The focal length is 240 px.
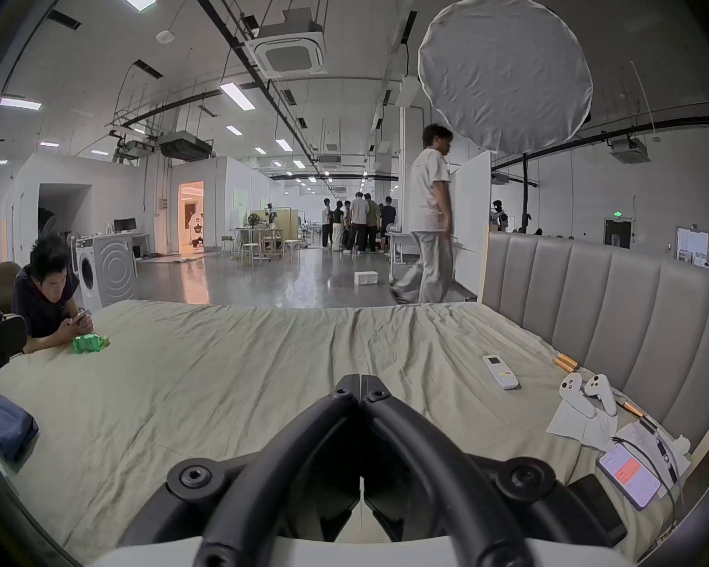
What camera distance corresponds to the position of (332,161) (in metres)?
7.309

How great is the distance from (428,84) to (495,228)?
799 millimetres

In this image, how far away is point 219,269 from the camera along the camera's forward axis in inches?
176.62

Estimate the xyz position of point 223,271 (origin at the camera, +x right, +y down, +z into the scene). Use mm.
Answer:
(-2607, -222, 4342)

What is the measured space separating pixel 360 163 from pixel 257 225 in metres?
4.009

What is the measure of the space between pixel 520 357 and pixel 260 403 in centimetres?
70.0

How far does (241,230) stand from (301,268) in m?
2.680

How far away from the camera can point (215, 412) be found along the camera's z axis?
393 millimetres

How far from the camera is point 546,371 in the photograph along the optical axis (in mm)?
489

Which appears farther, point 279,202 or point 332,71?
point 279,202

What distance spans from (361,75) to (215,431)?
7.274m

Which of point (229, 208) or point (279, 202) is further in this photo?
point (279, 202)

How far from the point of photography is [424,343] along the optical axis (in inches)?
28.10

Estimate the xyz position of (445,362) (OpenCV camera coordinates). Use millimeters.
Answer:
(245, 217, 600)

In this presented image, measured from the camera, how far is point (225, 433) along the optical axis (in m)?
0.343

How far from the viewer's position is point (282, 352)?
2.147 ft

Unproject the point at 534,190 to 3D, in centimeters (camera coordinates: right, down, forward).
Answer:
(732.0, -375.6, 747.2)

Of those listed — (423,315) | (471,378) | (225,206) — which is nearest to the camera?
(471,378)

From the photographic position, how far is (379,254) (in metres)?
6.479

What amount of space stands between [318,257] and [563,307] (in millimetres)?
5609

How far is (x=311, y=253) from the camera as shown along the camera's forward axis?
6.460 meters

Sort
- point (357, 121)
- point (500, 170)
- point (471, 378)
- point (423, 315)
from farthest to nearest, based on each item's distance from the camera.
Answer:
point (500, 170) > point (357, 121) > point (423, 315) > point (471, 378)

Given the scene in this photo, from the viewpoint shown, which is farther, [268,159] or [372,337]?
[268,159]
